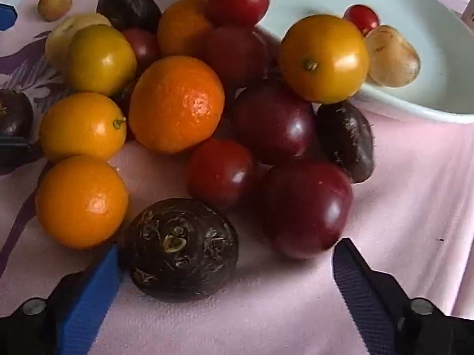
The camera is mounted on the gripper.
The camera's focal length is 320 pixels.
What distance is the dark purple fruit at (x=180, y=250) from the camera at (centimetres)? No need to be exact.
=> 10 centimetres.
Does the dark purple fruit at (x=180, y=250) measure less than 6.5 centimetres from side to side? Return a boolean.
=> True
